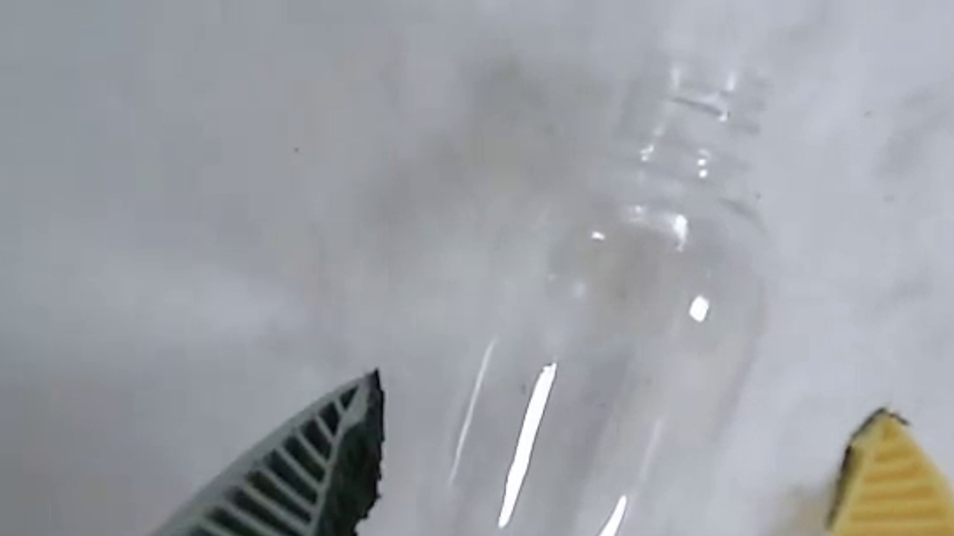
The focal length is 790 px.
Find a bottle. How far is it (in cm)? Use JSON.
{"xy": [617, 348], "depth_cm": 14.1}
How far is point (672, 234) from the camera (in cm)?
13.6
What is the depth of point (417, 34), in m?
0.129
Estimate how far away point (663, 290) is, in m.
0.138
